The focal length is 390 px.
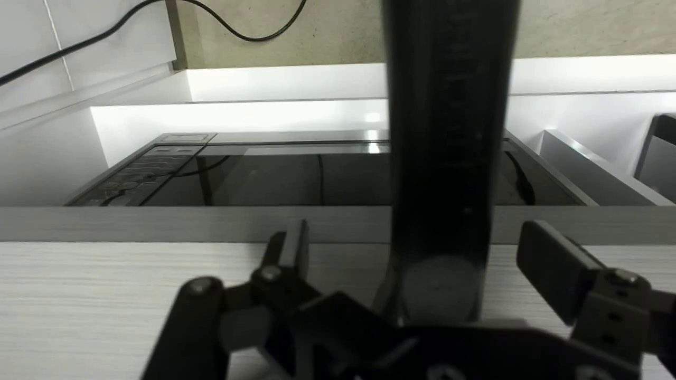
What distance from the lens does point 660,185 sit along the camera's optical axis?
521 mm

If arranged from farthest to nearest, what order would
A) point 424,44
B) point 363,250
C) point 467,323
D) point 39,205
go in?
1. point 39,205
2. point 363,250
3. point 467,323
4. point 424,44

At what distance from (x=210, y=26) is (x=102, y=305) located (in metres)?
0.97

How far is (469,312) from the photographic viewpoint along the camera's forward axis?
0.350 ft

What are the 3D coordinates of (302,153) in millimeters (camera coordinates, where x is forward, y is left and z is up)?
(506, 45, 47)

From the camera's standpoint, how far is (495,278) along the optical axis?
189mm

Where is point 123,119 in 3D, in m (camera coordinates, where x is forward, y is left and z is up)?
(0.621, 0.342, 0.114)

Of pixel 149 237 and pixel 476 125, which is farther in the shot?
pixel 149 237

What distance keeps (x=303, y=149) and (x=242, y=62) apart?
642 millimetres

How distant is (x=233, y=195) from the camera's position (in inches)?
15.82

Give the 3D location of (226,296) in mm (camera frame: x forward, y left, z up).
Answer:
(107, 31, -29)

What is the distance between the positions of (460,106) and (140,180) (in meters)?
0.44

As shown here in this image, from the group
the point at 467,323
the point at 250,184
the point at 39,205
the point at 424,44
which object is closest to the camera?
the point at 424,44

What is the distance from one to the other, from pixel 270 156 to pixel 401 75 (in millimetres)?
444

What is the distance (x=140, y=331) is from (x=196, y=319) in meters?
0.15

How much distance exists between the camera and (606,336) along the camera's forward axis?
0.09 meters

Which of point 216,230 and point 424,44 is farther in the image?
point 216,230

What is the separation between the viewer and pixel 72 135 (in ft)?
1.93

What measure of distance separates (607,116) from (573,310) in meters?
0.54

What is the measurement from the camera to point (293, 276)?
11.5 centimetres

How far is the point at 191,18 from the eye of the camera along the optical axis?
39.93 inches

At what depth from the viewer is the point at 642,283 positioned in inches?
4.47

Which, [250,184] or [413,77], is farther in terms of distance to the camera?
[250,184]
